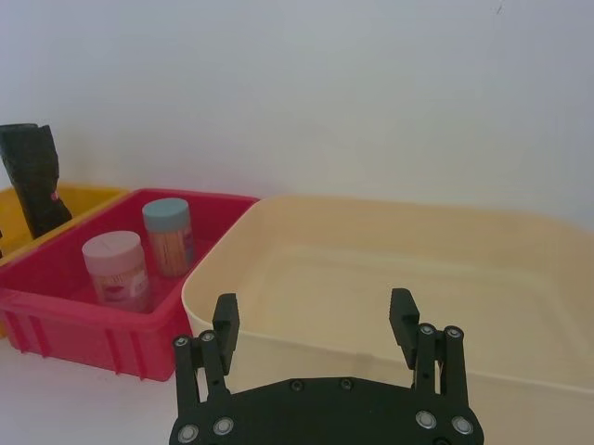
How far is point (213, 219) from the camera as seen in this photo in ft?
1.563

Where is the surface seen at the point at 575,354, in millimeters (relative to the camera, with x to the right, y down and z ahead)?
(232, 111, 302)

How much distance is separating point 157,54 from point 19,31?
0.622ft

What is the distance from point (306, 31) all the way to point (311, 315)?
291 millimetres

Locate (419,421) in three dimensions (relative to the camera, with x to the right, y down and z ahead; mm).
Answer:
(32, 53, 96)

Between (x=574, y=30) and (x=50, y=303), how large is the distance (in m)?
0.485

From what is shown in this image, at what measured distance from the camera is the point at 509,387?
183mm

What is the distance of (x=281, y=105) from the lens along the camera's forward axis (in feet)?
1.369

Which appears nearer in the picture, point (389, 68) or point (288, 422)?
point (288, 422)

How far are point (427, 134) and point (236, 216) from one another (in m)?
0.246

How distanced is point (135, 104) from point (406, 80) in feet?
1.088

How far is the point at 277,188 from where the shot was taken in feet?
1.533

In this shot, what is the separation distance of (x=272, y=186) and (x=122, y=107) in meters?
0.222

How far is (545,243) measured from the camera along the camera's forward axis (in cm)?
39.1

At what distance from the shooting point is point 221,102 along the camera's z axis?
1.426 feet

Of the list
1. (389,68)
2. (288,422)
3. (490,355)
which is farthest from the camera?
(389,68)

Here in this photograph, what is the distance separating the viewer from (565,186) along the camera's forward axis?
1.222 ft

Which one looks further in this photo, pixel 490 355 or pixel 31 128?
pixel 31 128

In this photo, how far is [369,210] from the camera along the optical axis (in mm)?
432

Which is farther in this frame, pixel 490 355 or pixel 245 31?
pixel 245 31

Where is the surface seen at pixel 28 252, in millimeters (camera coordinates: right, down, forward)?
(-250, 28, 333)

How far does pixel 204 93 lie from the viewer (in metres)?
0.435

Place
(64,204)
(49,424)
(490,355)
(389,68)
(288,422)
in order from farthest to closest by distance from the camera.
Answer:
(64,204)
(389,68)
(490,355)
(49,424)
(288,422)
